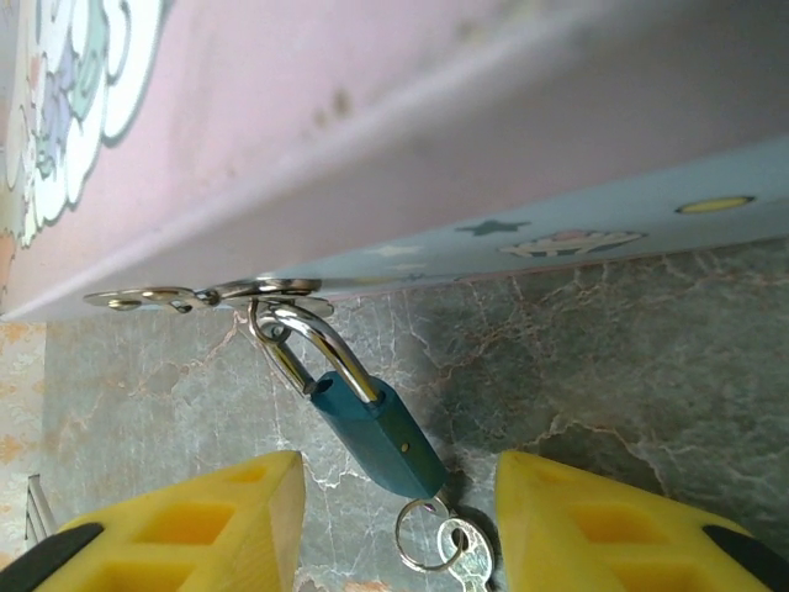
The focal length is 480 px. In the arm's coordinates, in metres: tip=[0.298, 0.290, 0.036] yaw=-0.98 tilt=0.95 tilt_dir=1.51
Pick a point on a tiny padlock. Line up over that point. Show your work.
Tiny padlock: at (365, 412)
Spot straight below the gripper: (423, 467)
Error right in the image ~ -0.006 m
Error up in the image ~ 0.011 m
Image right, in the arm's axes = (cos(yaw), sin(yaw)) = (cos(-0.98), sin(-0.98)) = (0.557, -0.830)
Image up, in the arm's axes = (-sin(yaw), cos(yaw)) = (0.830, 0.557)
Move = error right * image right + error up * image up = -0.006 * (0.557, -0.830) + 0.011 * (0.830, 0.557) = (0.006, 0.011) m
Goal = tip + move = (0.298, 0.290) + (0.006, 0.011) = (0.304, 0.301) m
Distance to move = sqrt(0.006**2 + 0.011**2) = 0.013 m
Lined up already (within 0.02 m)? 0.013 < 0.02, so yes
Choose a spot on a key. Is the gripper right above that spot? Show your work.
Key: at (472, 570)
Spot straight below the gripper: (423, 467)
Error right in the image ~ 0.001 m
Error up in the image ~ -0.026 m
Image right, in the arm's axes = (cos(yaw), sin(yaw)) = (cos(-0.98), sin(-0.98)) = (0.557, -0.830)
Image up, in the arm's axes = (-sin(yaw), cos(yaw)) = (0.830, 0.557)
Move = error right * image right + error up * image up = 0.001 * (0.557, -0.830) + (-0.026) * (0.830, 0.557) = (-0.021, -0.015) m
Goal = tip + move = (0.298, 0.290) + (-0.021, -0.015) = (0.277, 0.275) m
Distance to move = sqrt((-0.021)**2 + (-0.015)**2) = 0.026 m
Lined up (within 0.02 m)? 0.026 >= 0.02, so no
